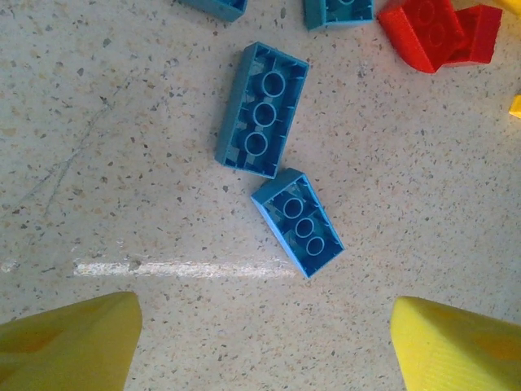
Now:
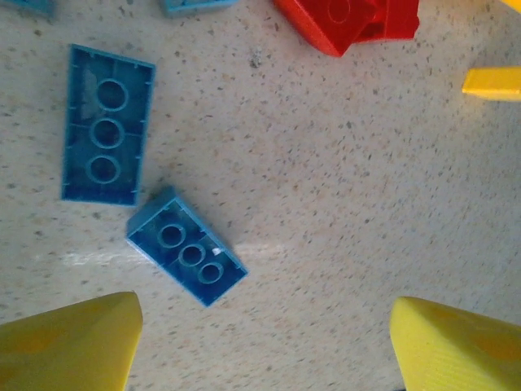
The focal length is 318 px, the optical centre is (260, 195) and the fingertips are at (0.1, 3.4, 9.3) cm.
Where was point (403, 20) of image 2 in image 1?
[485, 48]
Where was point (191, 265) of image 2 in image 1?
[302, 236]
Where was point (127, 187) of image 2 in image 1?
[270, 161]
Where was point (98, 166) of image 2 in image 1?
[251, 141]
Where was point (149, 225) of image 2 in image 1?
[279, 196]
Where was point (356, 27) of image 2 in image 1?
[447, 51]
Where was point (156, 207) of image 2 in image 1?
[285, 182]
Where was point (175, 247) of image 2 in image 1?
[294, 218]
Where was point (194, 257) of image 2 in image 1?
[305, 229]
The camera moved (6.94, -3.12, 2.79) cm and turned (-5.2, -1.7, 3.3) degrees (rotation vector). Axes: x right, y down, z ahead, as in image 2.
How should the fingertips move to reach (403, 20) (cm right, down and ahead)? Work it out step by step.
In image 1: (485, 48)
Lens distortion: small
Without the rotation = (485, 48) rotated by (5.2, 1.7, -3.3) degrees = (501, -7)
Disparity in x = 501 - 403 = 98 px
Pixels from centre = 501 - 260 = 241 px
Depth = (focal length * move right - pixels from centre * move ahead) / disparity = (318 * 6.94 - 241 * 2.79) / 98 = (2206.92 - 672.39) / 98 = 1534.53 / 98 = 15.7 cm
Right of the camera = (x - centre x) * depth / focal length = (403 - 260) * 15.7 / 318 = 7.1 cm
Down from the camera = (y - centre y) * depth / focal length = (20 - 195) * 15.7 / 318 = -8.6 cm
From the fingertips = (right, down, depth) - fingertips = (7.1, -8.6, 15.7) - (0.1, 3.4, 9.3) = (7.0, -12.0, 6.4) cm
Between the fingers? no
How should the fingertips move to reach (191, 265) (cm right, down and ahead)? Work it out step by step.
In image 1: (302, 236)
Lens distortion: small
Without the rotation = (302, 236) rotated by (5.2, 1.7, -3.3) degrees = (313, 204)
Disparity in x = 313 - 191 = 122 px
Pixels from centre = 313 - 260 = 53 px
Depth = (focal length * move right - pixels from centre * move ahead) / disparity = (318 * 6.94 - 53 * 2.79) / 122 = (2206.92 - 147.87) / 122 = 2059.05 / 122 = 16.9 cm
Right of the camera = (x - centre x) * depth / focal length = (191 - 260) * 16.9 / 318 = -3.7 cm
Down from the camera = (y - centre y) * depth / focal length = (265 - 195) * 16.9 / 318 = 3.7 cm
From the fingertips = (right, down, depth) - fingertips = (-3.7, 3.7, 16.9) - (0.1, 3.4, 9.3) = (-3.8, 0.3, 7.6) cm
Between the fingers? no
